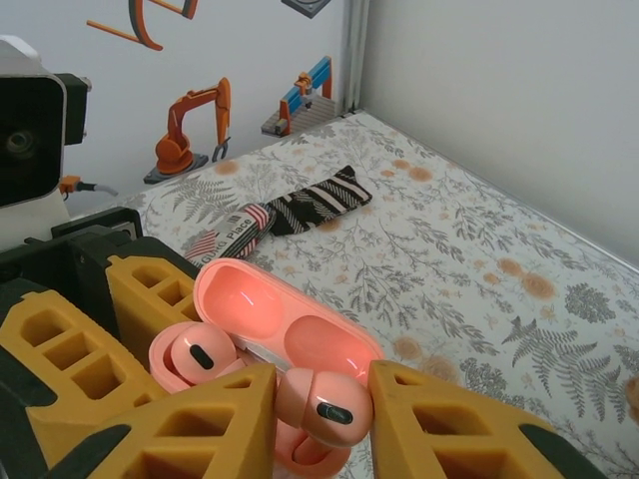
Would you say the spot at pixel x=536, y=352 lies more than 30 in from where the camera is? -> No.
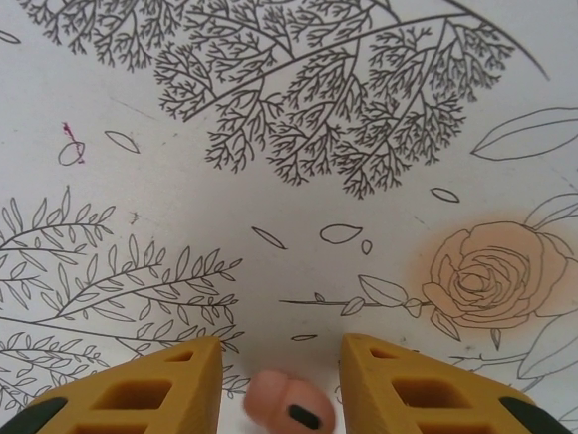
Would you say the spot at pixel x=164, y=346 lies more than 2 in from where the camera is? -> Yes.
